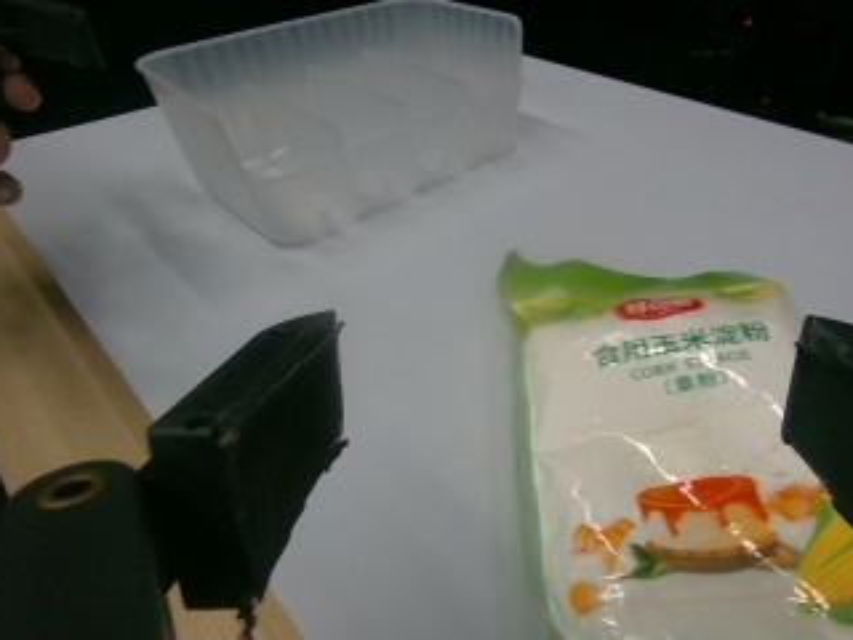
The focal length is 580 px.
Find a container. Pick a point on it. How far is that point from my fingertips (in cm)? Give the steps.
Where the fingertips would meet: at (551, 353), depth ≈ 11.2 cm
Container: at (323, 129), depth ≈ 37.5 cm
Ahead = object depth - fingertip depth = 37.5 - 11.2 = 26.3 cm
Right of the fingertips ≈ -12.7 cm
Down from the fingertips ≈ -13.0 cm
Straight-line distance = √(ahead² + right² + down²) = √(26.3² + (-12.7)² + (-13.0)²) = 32.0 cm
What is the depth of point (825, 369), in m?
0.08
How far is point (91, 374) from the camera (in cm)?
27.9
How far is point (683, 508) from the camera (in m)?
0.20
